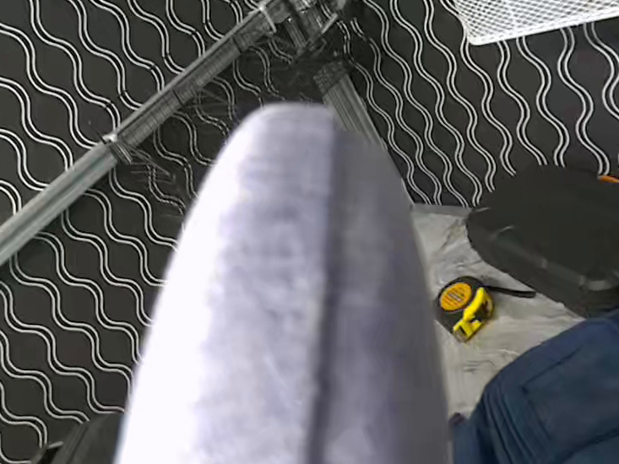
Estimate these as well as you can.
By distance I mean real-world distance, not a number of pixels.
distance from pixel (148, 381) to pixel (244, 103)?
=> about 0.870m
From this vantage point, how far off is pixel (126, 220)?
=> about 0.816m
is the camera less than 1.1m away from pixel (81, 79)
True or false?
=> true
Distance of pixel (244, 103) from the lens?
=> about 0.913m
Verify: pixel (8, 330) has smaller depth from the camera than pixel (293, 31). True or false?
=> true
